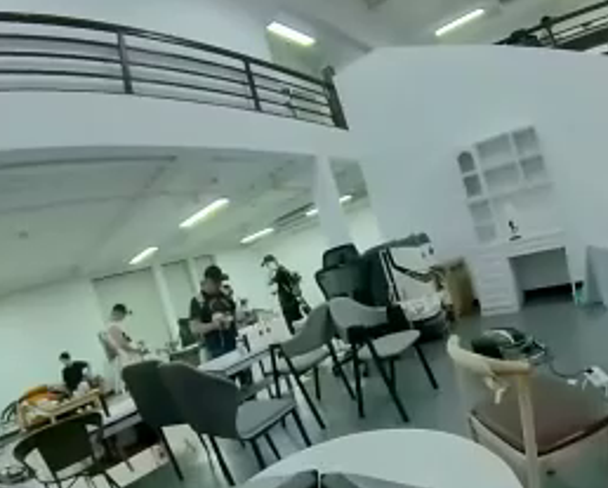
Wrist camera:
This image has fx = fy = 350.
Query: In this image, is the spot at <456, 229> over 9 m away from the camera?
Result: No
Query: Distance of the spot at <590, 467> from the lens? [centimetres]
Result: 98.7
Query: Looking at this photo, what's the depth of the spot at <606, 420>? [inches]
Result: 28.3
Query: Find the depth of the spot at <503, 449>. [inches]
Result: 33.7
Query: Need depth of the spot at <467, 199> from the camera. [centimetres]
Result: 403.1
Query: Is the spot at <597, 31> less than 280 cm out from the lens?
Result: No
